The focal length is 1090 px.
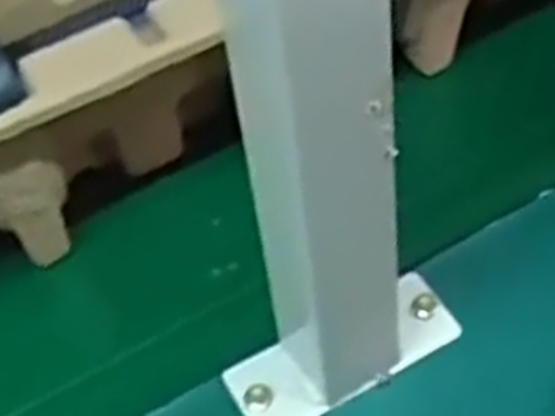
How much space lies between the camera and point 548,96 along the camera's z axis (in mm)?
600

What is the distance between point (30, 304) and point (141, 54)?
0.148 meters

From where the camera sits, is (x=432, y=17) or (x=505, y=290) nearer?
(x=505, y=290)

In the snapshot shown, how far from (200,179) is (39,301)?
0.098 meters

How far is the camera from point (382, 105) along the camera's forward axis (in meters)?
0.340

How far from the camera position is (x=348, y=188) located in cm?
36.6

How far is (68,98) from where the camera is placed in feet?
1.485

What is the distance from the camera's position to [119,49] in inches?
18.23

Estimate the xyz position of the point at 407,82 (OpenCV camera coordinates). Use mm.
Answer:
(71, -68, 589)

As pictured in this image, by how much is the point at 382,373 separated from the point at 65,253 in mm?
168

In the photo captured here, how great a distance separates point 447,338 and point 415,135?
0.161m

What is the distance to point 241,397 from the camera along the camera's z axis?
46.2 cm

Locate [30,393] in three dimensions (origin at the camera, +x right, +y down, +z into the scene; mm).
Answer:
(-122, 91, 542)

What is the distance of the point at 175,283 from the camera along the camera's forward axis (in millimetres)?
526

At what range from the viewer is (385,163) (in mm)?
363

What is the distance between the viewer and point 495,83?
593 millimetres

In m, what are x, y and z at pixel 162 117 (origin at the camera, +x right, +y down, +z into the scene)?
(-0.058, -0.046, 0.551)

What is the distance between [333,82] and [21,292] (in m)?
0.262

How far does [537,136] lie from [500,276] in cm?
15.2
